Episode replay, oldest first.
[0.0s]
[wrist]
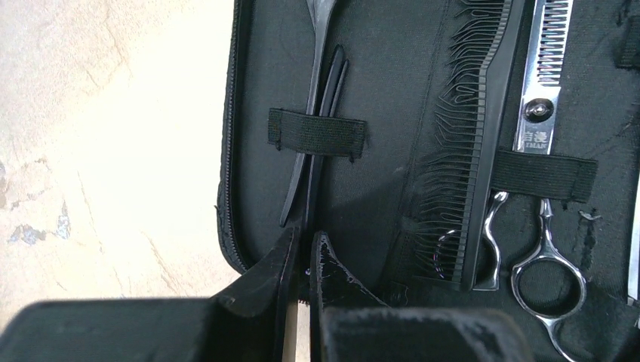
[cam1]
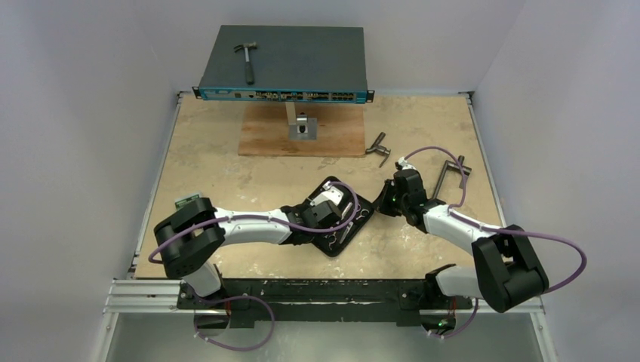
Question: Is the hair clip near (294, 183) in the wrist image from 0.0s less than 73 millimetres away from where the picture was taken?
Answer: No

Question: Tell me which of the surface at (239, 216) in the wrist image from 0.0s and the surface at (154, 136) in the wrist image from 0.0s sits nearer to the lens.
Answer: The surface at (239, 216) in the wrist image from 0.0s

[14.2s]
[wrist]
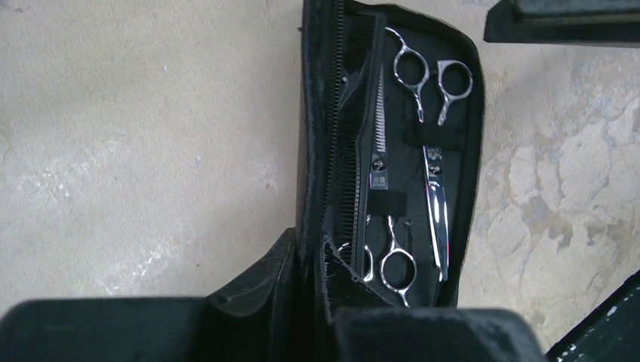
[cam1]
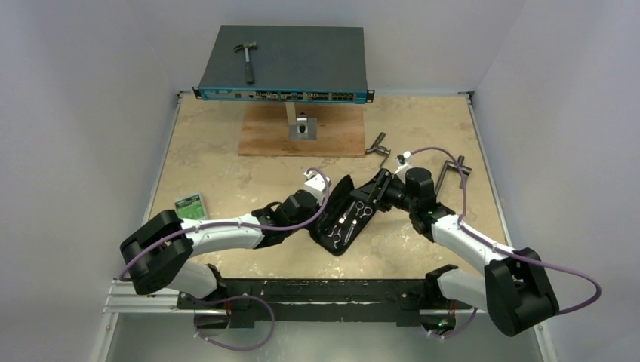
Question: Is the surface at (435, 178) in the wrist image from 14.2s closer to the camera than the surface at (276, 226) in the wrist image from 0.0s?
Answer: No

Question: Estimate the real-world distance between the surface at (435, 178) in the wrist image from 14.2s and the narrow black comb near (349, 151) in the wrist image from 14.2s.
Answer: 70 millimetres

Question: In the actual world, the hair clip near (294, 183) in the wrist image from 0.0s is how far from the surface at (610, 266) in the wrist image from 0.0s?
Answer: 122 millimetres

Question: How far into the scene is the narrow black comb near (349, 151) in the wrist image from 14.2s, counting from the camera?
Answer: 182 millimetres

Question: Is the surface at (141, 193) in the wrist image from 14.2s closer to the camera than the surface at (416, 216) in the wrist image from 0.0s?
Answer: No

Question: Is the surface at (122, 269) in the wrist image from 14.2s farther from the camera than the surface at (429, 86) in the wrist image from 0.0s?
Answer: Yes

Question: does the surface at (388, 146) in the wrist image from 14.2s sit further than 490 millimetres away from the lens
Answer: No

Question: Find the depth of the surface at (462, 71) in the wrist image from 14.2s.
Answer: 225 millimetres

